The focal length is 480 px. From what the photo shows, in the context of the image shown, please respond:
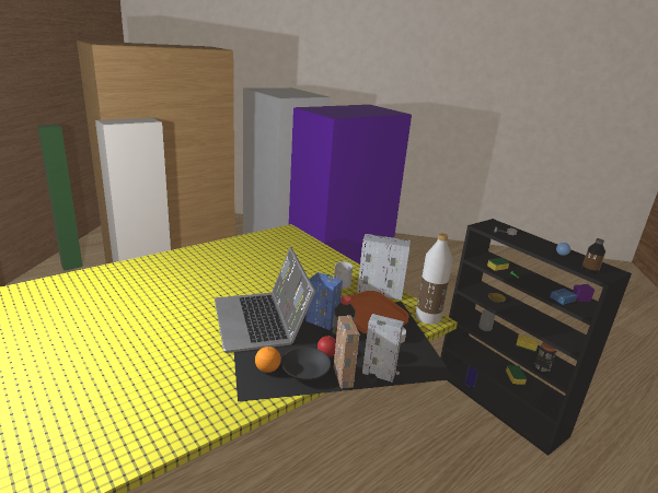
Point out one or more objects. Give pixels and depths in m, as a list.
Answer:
- box (383, 265): 1.709 m
- laptop (266, 312): 1.588 m
- bottle (435, 281): 1.550 m
- bowl (306, 363): 1.374 m

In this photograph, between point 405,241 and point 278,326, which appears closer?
point 278,326

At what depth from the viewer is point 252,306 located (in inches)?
63.37

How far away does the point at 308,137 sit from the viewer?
2651mm

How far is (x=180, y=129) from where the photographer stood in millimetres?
2675

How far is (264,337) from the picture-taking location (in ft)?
4.785

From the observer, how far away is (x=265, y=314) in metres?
1.573

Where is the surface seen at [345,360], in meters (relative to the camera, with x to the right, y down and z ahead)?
(0.043, 0.299, 1.256)

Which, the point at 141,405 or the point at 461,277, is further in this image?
the point at 461,277

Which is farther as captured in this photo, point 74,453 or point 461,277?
point 461,277

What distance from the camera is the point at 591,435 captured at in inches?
93.74

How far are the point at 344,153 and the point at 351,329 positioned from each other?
151.6 cm

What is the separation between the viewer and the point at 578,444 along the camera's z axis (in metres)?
2.323

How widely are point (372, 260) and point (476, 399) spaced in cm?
128.2

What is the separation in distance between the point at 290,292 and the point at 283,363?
0.278 meters

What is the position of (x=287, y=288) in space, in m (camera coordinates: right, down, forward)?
(-0.137, 0.137, 1.580)

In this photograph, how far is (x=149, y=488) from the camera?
194.4cm

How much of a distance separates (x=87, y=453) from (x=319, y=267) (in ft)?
3.538
